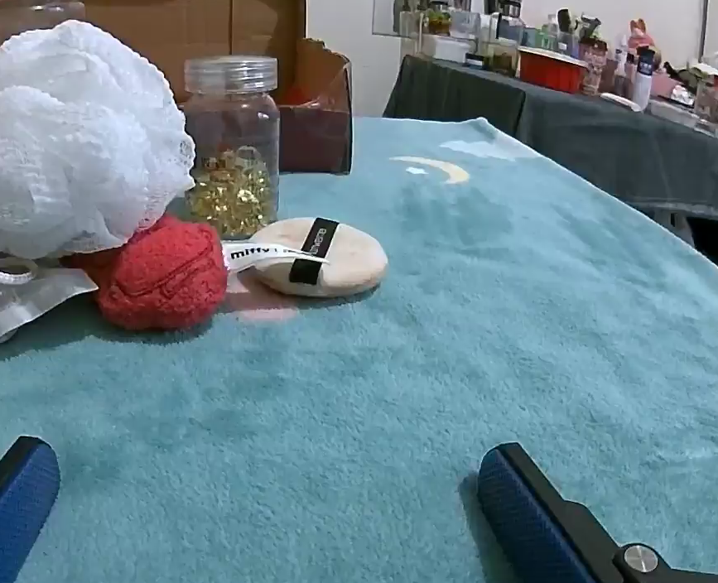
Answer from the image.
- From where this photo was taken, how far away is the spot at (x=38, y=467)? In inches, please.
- 3.3 in from the camera.
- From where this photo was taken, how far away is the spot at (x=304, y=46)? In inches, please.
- 17.3 in from the camera.
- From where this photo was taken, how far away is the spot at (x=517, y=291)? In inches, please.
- 7.8 in from the camera.
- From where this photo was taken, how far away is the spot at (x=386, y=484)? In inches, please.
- 4.3 in from the camera.
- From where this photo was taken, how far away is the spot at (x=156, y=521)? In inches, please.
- 3.5 in from the camera.
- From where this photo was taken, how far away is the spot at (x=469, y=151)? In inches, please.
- 16.9 in from the camera.
